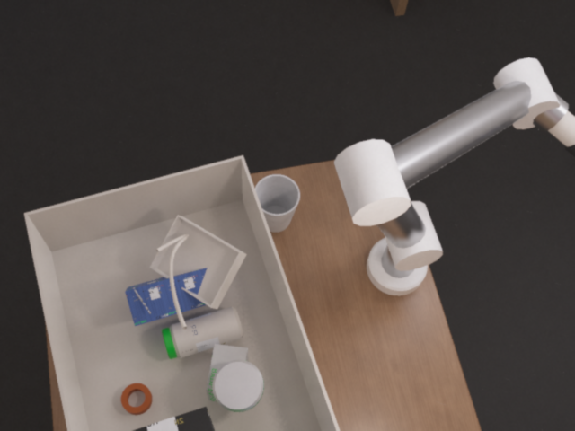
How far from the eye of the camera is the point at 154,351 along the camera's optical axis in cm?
135.8

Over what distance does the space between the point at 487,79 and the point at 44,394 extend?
1765 mm

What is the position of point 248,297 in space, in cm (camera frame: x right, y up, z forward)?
(-7.5, -15.8, 141.1)

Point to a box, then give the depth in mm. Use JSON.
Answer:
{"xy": [163, 296], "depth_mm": 1298}

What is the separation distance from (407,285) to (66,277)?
65.5cm

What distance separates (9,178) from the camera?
2.322 m

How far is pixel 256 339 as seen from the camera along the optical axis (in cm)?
137.5

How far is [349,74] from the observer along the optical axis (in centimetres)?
255.3

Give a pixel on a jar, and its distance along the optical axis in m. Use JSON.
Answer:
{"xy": [202, 333], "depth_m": 1.314}

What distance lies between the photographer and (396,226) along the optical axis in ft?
3.802

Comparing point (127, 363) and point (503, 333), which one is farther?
point (503, 333)

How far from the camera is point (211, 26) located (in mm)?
2619

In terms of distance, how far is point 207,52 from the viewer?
101.11 inches

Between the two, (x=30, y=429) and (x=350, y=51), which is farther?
(x=350, y=51)

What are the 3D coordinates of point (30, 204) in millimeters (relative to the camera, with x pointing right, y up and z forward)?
(-799, 35, 2286)

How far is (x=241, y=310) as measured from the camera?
139.9cm

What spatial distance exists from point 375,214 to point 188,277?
1.345ft

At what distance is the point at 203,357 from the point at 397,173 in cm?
54.4

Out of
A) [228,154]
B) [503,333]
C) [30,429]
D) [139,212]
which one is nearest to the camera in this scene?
[139,212]
